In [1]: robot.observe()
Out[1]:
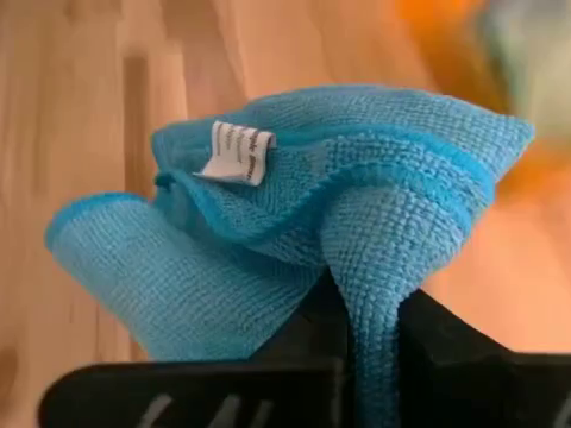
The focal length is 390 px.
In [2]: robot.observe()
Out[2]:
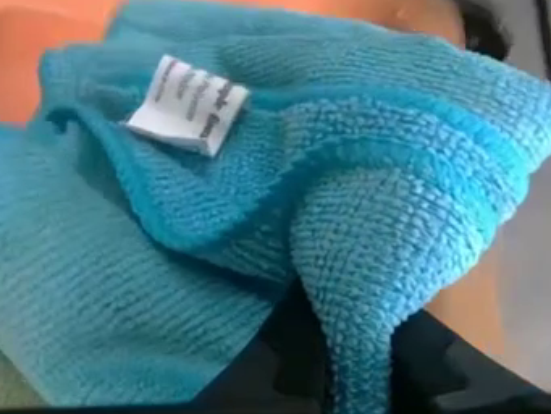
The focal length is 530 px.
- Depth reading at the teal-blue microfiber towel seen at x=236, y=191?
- 4.0 in.
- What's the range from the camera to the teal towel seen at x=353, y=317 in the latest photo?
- 3.2 in.
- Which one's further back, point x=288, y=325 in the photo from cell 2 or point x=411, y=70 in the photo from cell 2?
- Point x=411, y=70 in the photo from cell 2.
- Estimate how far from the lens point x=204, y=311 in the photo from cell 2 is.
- 4.0 in.
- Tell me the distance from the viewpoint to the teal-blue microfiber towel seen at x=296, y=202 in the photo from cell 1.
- 4.0 in.
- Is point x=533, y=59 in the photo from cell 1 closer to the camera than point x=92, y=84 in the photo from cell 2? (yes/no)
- No.
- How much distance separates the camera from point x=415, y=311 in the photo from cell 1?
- 2.9 in.
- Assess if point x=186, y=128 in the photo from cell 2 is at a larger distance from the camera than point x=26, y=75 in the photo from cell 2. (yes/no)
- No.
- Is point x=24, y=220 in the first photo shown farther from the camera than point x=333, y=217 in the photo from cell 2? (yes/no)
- Yes.
